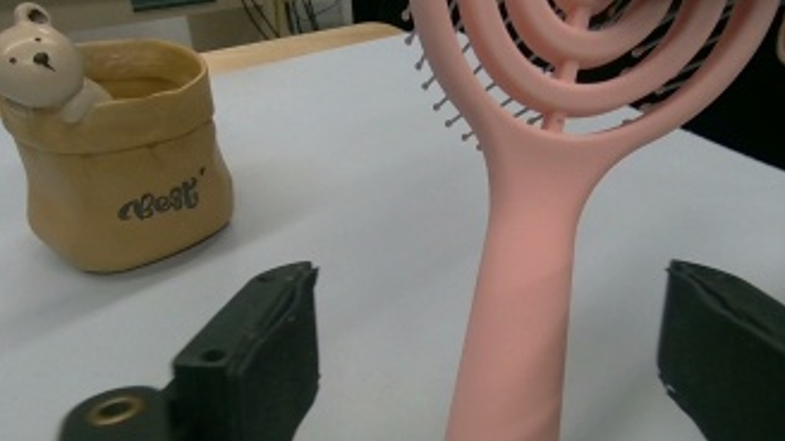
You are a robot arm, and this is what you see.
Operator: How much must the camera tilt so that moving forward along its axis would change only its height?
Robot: 53 deg
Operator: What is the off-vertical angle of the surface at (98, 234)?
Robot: 6 deg
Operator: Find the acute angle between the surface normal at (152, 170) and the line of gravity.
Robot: 84 deg
